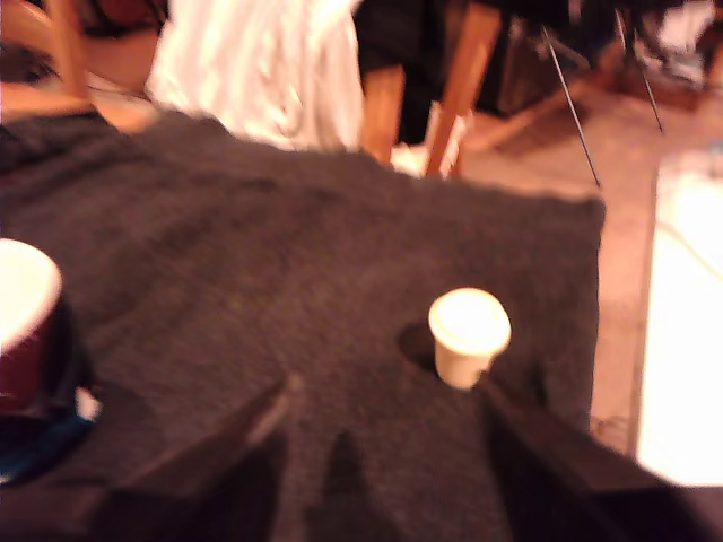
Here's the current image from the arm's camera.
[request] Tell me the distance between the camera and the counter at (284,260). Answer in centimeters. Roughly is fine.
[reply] 33 centimetres
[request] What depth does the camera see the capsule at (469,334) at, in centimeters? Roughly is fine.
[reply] 23 centimetres
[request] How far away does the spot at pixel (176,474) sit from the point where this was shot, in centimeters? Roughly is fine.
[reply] 8 centimetres
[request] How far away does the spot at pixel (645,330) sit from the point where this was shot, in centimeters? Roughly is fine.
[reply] 28 centimetres
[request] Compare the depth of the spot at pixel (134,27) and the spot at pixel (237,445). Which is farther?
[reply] The spot at pixel (134,27)
